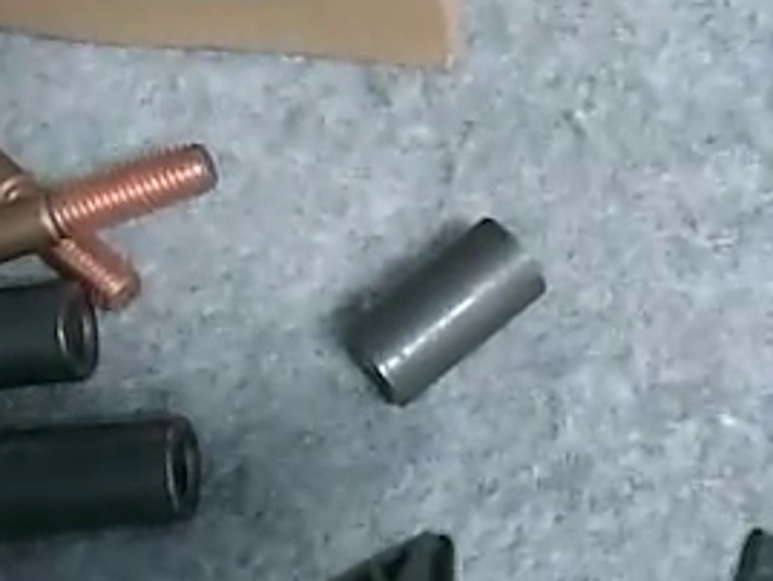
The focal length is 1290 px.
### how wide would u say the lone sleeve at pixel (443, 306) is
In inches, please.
I'd estimate 0.7 in.

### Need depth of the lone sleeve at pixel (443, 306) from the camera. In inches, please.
That's 8.8 in.

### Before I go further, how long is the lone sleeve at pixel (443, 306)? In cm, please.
3.5 cm.

